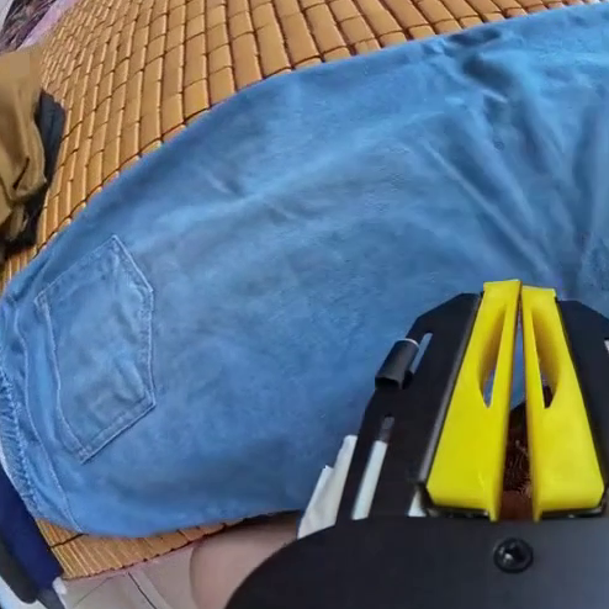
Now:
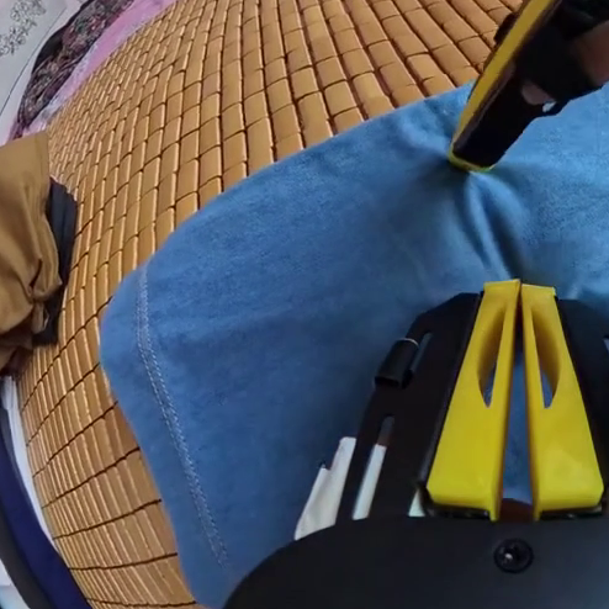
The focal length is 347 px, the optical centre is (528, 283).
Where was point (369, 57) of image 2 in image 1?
out of view
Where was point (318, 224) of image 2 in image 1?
[334, 93]
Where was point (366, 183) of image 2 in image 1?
[375, 66]
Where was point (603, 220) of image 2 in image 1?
[564, 107]
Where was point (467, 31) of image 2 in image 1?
out of view
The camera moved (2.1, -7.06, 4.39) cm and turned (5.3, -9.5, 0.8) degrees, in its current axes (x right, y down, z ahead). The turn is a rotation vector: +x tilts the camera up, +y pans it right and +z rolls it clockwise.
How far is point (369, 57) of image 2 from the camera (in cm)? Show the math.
Same point in image 1: out of view, so can't triangulate
Depth ≈ 23.7 cm
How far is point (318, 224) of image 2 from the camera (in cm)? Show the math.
Same point in image 1: (334, 93)
Lens distortion: too large to triangulate
Depth ≈ 16.9 cm
